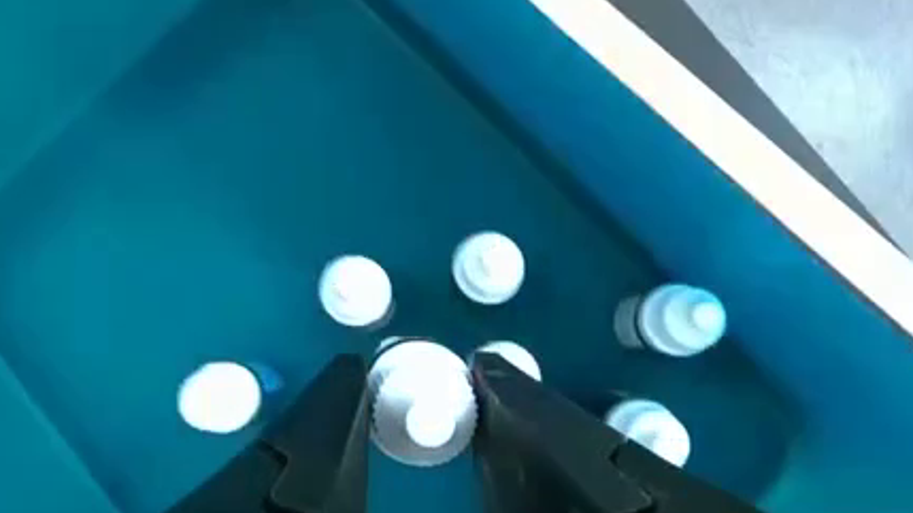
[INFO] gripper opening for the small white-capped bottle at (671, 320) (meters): 0.016
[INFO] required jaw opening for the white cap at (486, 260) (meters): 0.018
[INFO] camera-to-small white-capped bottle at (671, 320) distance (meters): 0.162
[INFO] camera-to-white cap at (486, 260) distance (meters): 0.168
